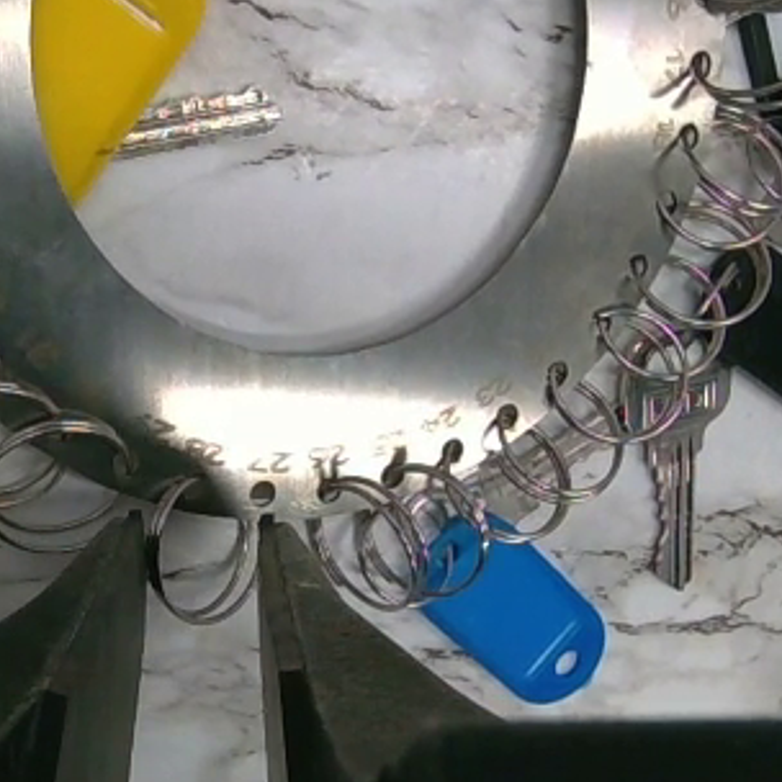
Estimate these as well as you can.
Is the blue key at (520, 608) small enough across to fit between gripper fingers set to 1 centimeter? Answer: No
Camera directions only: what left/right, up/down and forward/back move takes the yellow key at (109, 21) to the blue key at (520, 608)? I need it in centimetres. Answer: right by 6.8, down by 8.7 and forward by 4.6
